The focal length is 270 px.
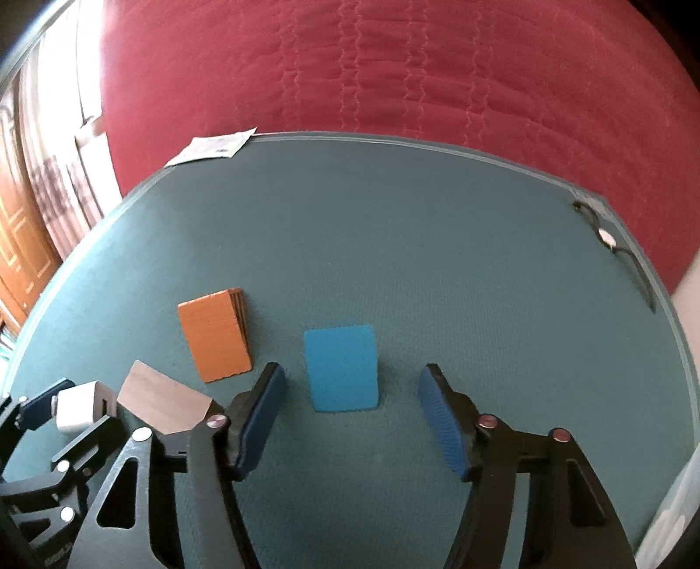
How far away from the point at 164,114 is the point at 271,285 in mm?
561

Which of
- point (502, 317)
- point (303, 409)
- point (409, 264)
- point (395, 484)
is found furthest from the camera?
point (409, 264)

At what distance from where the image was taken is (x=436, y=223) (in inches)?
8.04

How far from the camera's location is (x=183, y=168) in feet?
1.026

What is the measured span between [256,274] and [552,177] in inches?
17.68

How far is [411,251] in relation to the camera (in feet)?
0.597

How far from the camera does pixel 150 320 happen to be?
14.3 centimetres

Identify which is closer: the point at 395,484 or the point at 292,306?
the point at 395,484

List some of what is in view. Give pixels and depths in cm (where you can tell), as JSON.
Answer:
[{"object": "orange wedge", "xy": [214, 339], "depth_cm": 11.8}, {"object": "adapter", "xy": [78, 405]}, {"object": "wooden block", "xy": [162, 400], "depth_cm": 9.7}, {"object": "blue wedge", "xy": [342, 367], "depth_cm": 10.8}, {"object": "white disc", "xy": [610, 238]}]

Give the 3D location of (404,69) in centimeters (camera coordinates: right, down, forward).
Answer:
(7.9, -33.4, 28.5)

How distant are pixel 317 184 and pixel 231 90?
0.327m

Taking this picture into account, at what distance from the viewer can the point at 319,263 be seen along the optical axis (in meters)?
0.174

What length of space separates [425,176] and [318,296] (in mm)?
195

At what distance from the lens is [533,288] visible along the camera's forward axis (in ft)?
0.527

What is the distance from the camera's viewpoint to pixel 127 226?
223 millimetres

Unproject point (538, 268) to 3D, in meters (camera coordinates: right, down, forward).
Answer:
(0.148, -0.022, 0.174)

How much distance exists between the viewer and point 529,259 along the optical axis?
0.180 m

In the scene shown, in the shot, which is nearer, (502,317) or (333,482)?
(333,482)
